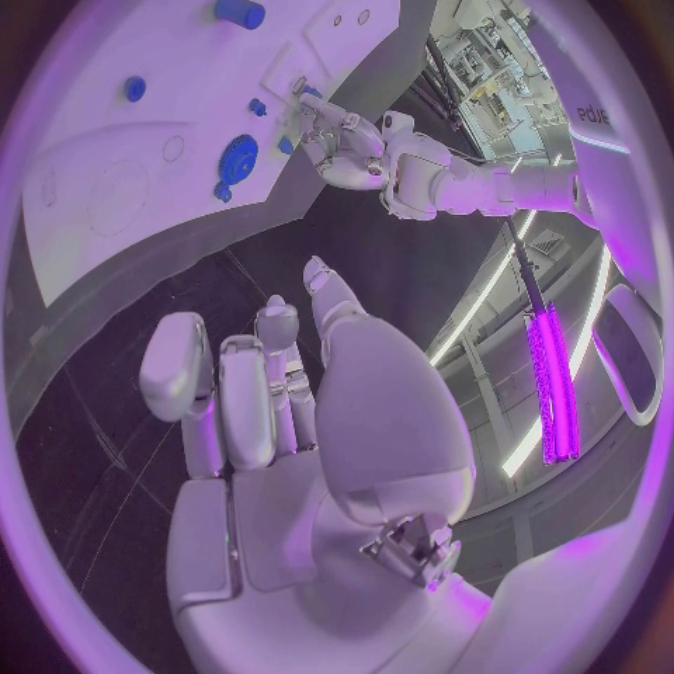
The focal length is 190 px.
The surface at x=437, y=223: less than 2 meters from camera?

yes

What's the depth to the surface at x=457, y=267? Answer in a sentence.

I'd say 1.15 meters.

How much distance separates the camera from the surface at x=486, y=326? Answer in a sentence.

Its depth is about 2.85 meters.

